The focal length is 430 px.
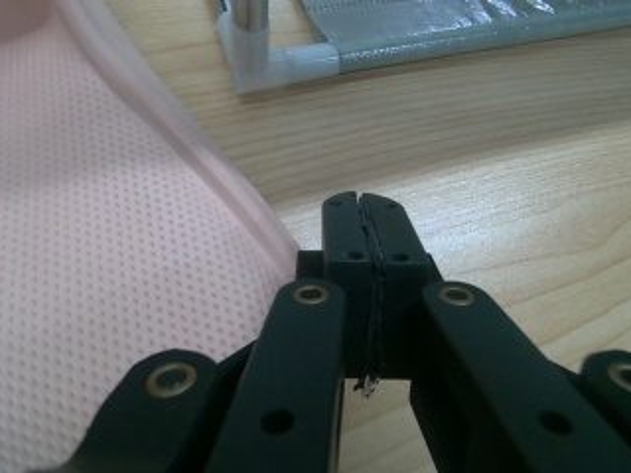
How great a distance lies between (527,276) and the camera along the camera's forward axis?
134 mm

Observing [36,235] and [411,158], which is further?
[411,158]

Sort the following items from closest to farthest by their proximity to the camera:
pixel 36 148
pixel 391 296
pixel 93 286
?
1. pixel 391 296
2. pixel 93 286
3. pixel 36 148

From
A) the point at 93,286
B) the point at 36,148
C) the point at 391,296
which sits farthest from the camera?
the point at 36,148

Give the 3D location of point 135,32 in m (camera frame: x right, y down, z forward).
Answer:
(-0.061, -0.069, 0.146)

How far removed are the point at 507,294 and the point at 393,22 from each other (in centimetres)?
10.6

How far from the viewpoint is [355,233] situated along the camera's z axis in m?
0.09

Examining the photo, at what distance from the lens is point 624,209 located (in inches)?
5.81

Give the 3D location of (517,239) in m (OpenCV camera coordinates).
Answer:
(0.066, 0.001, 0.138)

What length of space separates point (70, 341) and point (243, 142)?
74 millimetres

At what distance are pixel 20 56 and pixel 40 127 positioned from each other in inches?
1.07

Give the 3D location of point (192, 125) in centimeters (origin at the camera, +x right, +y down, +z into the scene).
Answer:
(-3.8, -3.5, 13.5)

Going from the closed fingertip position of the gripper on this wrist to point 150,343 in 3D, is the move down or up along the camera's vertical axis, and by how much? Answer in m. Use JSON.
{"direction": "down", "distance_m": 0.029}

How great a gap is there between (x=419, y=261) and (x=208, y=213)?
0.06m

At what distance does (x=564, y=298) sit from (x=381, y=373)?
8.5 centimetres

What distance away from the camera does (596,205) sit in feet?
0.48

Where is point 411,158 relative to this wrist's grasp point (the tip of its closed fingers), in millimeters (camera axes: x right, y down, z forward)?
(24, -22, 36)

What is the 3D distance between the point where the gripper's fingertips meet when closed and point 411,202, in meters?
0.04

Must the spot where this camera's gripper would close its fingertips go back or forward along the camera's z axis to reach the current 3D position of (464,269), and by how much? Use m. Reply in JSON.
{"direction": "forward", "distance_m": 0.024}

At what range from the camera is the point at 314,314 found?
6.9 cm

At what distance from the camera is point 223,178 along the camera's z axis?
0.386 feet

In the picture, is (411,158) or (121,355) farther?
(411,158)

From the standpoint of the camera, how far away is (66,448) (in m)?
0.09

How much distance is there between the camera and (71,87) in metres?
0.14

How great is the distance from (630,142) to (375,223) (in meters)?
0.13

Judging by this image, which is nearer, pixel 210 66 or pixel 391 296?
pixel 391 296

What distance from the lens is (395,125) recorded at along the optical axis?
5.79 inches
